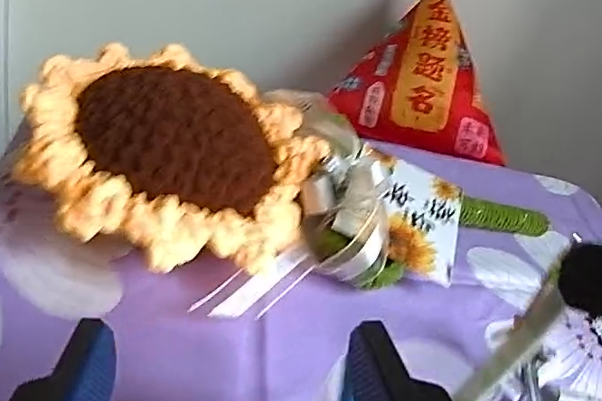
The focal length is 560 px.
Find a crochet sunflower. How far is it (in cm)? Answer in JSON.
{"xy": [163, 152], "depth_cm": 31.7}
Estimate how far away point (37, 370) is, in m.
0.259
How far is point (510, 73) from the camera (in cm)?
69.4
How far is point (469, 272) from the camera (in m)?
0.391
